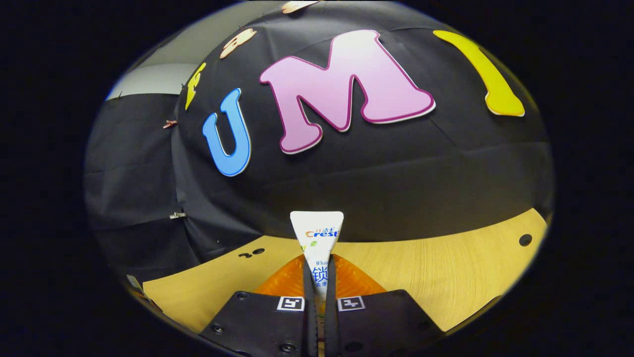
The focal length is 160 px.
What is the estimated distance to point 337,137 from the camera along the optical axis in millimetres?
319

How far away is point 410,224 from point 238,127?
57.4cm

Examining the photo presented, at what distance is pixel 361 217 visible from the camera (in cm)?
37.4

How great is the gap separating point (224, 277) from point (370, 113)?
631 millimetres

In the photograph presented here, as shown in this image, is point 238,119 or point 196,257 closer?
point 238,119

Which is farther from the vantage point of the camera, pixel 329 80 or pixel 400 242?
pixel 400 242

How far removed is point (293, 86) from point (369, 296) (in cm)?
42.4

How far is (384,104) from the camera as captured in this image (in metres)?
0.25

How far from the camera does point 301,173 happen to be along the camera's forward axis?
0.40 m

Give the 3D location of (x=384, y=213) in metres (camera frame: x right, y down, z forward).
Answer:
(0.153, 0.079, 0.339)

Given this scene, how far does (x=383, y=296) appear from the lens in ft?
0.20

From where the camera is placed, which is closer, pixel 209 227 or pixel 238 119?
pixel 238 119

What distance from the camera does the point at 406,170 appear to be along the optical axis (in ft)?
0.91

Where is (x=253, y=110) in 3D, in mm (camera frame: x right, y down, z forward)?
(-185, -237, 391)

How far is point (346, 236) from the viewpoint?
1.411 feet

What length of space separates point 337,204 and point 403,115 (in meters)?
0.27

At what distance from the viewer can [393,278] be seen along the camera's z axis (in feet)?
0.75
